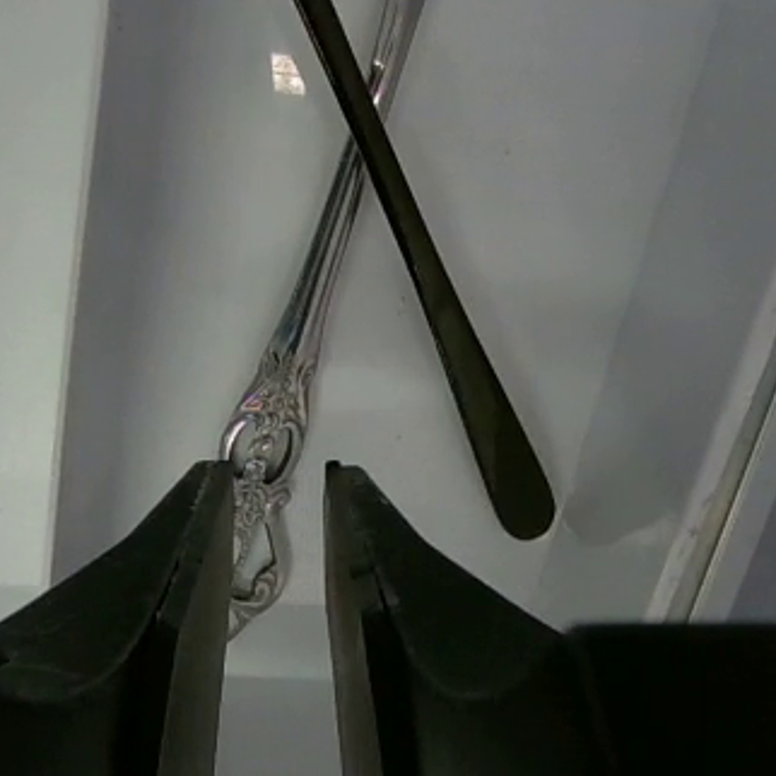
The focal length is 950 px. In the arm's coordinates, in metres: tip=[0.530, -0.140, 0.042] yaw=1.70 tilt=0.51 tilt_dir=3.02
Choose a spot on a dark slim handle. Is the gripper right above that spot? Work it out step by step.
Dark slim handle: at (449, 345)
Where the gripper would land: (253, 405)
Offset right in the image ≈ 0.035 m
Offset up in the image ≈ 0.011 m
Image right, in the arm's axes = (cos(yaw), sin(yaw)) = (cos(1.70), sin(1.70)) = (-0.129, 0.992)
Image up, in the arm's axes = (-sin(yaw), cos(yaw)) = (-0.992, -0.129)
Move = offset right * image right + offset up * image up = 0.035 * (-0.129, 0.992) + 0.011 * (-0.992, -0.129) = (-0.015, 0.033) m
Goal = tip + move = (0.530, -0.140) + (-0.015, 0.033) = (0.515, -0.107) m
Distance to move = sqrt((-0.015)^2 + 0.033^2) = 0.036 m
Lined up (within 0.02 m)? 0.036 >= 0.02, so no
